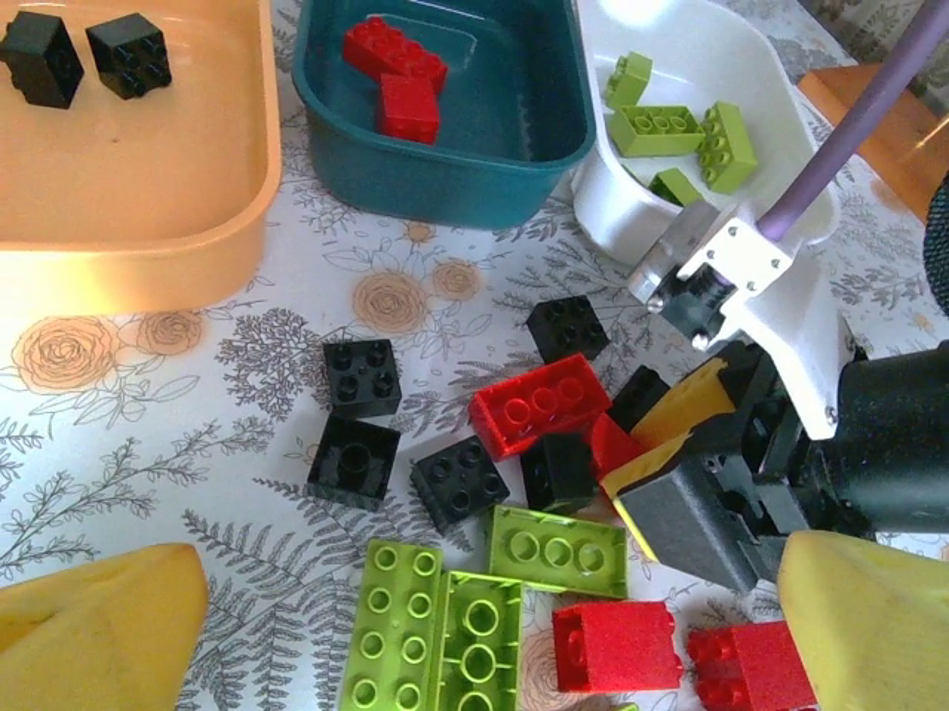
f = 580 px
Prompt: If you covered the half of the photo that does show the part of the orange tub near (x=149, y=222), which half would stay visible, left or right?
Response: Right.

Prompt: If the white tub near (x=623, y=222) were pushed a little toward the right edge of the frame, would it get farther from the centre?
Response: Yes.

